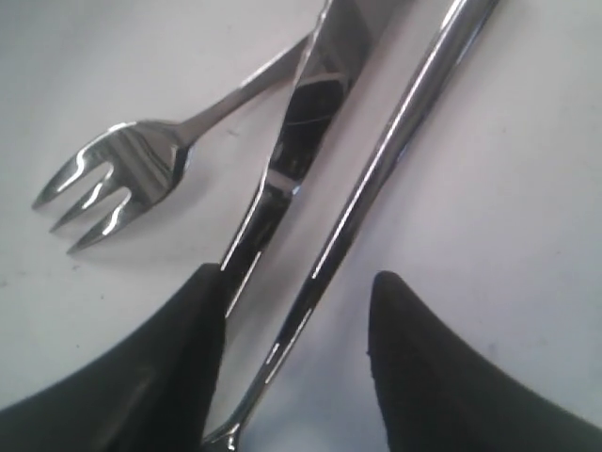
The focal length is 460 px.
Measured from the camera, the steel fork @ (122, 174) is 145 millimeters away.
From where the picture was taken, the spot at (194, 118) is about 143 millimeters away.
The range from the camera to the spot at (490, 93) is 138 millimeters.
